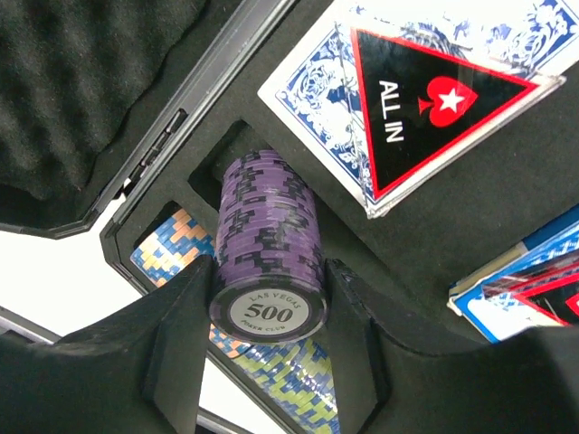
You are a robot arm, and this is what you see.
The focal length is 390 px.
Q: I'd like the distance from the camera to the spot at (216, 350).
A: ~20.1 centimeters
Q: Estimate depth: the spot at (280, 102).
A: ~14.3 centimeters
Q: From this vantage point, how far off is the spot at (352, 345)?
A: ~9.6 centimeters
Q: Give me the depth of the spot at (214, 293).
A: ~12.6 centimeters
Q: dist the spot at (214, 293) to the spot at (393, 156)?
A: ~7.4 centimeters
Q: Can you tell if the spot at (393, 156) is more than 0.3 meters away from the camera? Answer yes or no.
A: No
